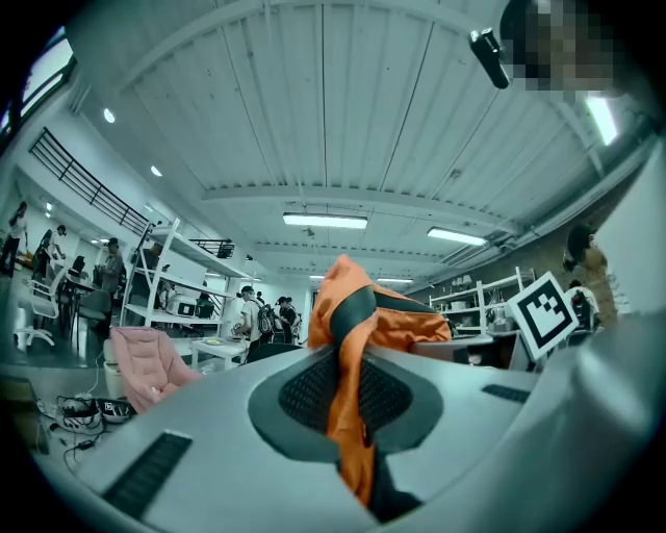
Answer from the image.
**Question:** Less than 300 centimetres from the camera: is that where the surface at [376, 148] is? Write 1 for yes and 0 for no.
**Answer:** 1

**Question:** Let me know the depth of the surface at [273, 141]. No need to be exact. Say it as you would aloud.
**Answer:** One hundred thirty-two centimetres

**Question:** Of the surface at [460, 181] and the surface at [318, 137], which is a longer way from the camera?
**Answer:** The surface at [460, 181]

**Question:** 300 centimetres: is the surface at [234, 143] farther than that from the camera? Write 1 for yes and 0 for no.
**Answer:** 0

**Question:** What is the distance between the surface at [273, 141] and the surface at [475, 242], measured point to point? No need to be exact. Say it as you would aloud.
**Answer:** Three hundred nineteen centimetres

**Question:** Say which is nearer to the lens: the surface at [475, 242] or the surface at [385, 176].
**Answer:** The surface at [385, 176]

